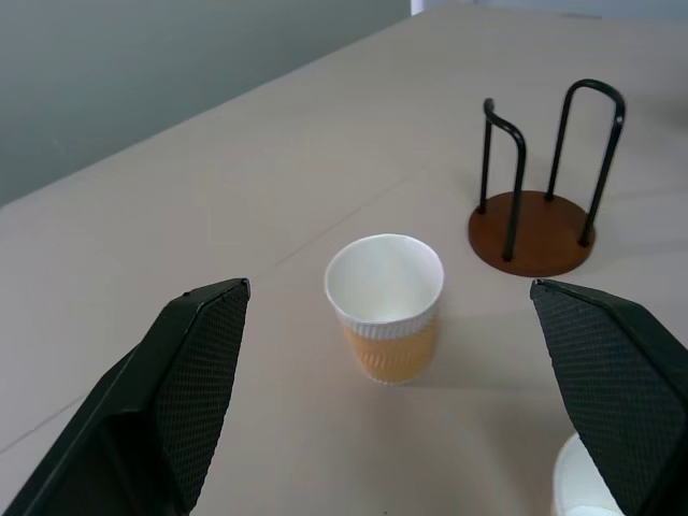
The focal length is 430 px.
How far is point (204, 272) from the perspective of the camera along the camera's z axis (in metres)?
0.417

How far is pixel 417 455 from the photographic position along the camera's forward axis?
259 millimetres

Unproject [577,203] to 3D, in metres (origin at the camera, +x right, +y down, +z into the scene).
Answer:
(0.214, -0.052, 0.386)

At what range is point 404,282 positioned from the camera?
283 mm

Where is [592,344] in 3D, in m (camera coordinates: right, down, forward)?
(0.047, 0.016, 0.079)

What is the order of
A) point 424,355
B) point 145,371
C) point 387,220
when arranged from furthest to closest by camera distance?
1. point 387,220
2. point 424,355
3. point 145,371

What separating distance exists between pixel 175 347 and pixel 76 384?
354mm

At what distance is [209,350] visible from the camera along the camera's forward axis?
0.077m

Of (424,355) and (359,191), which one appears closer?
(424,355)

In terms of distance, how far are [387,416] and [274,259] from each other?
0.633 ft

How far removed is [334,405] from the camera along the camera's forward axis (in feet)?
0.954

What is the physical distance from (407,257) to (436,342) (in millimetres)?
78

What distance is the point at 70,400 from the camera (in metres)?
0.335

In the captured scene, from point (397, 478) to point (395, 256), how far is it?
0.448ft

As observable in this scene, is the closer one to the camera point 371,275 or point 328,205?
point 371,275

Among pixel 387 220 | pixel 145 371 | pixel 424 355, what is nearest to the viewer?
pixel 145 371

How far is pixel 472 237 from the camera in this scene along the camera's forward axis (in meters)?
0.378

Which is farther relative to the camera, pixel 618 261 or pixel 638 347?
pixel 618 261

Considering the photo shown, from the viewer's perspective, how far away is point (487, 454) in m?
0.252

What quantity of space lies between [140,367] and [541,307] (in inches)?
3.42

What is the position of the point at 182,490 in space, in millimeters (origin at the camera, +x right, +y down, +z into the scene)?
(-26, 37, 67)

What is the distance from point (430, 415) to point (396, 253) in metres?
0.108

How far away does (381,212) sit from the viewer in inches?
17.06
